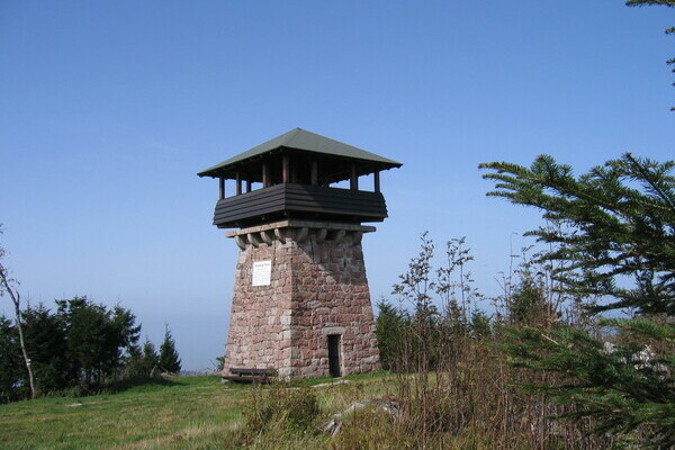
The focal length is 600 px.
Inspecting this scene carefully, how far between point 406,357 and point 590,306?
7.66 ft

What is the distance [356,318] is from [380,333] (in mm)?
1857

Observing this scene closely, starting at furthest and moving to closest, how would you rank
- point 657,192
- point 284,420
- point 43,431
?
point 43,431
point 284,420
point 657,192

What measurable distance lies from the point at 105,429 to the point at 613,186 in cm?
861

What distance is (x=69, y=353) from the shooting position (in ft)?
56.6

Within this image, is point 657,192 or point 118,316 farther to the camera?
point 118,316

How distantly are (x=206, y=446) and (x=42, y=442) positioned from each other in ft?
9.79

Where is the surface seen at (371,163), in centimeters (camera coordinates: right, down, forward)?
(100, -178, 1747)

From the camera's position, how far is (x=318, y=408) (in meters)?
7.55

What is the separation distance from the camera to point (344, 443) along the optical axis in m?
5.50

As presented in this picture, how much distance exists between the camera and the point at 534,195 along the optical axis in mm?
3203

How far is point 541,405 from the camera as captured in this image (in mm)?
5051

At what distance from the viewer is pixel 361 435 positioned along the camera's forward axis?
5.51m

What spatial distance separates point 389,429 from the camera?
18.1ft

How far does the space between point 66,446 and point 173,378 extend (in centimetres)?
1289

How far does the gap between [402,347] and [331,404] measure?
2.06 metres

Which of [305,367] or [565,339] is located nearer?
[565,339]

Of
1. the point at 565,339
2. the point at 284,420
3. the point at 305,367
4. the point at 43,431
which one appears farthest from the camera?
the point at 305,367

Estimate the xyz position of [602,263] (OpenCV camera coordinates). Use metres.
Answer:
(1.54, 0.23, 3.51)

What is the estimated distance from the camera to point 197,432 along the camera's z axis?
7566mm

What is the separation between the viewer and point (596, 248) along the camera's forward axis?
3.43 m

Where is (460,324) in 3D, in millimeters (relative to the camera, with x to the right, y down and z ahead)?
(1239, 1002, 6055)

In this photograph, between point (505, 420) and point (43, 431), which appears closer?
point (505, 420)
